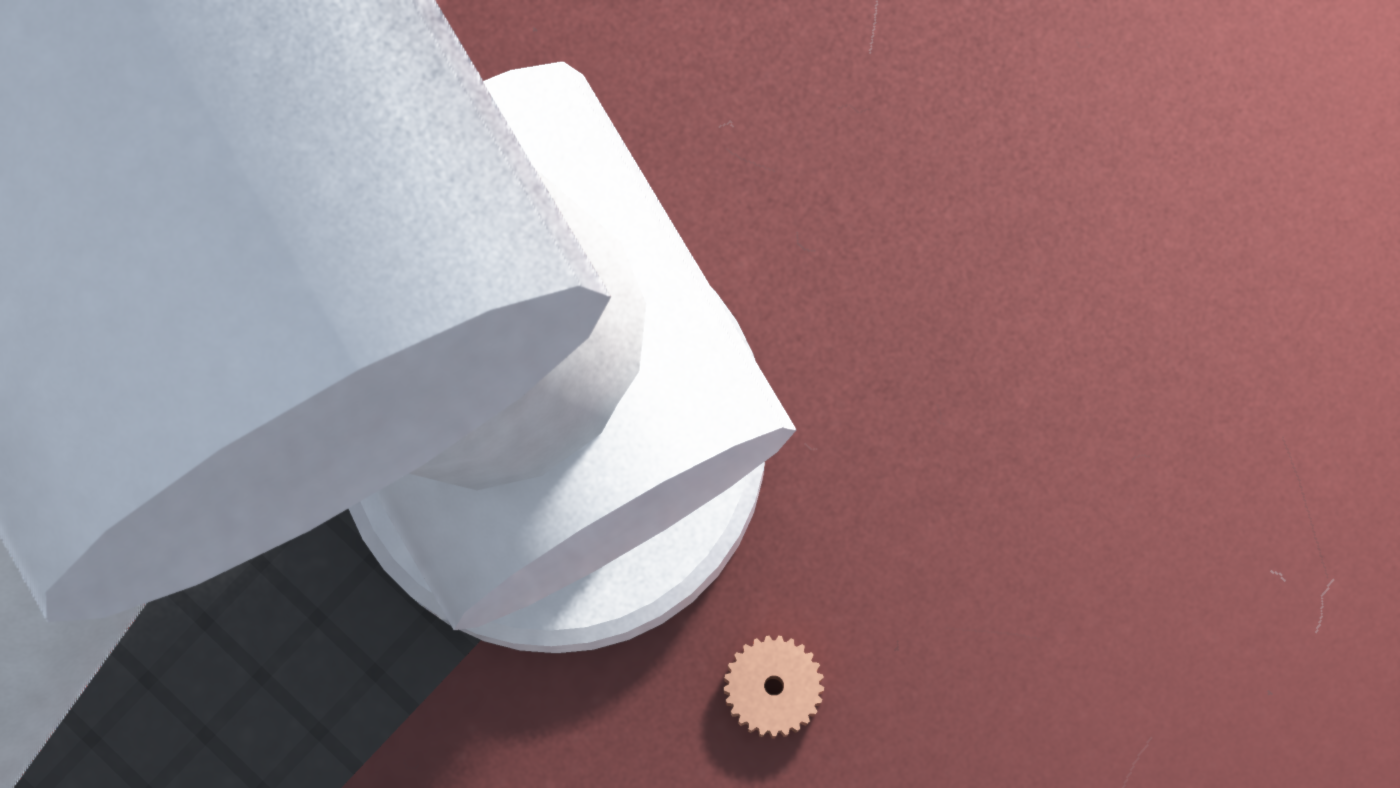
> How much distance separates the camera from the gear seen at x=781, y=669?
83.7 cm
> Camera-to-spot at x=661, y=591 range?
82.1 cm
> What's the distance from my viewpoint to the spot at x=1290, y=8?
88.2 cm
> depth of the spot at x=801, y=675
83.6 cm
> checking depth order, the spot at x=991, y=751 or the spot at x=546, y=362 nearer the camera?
the spot at x=546, y=362
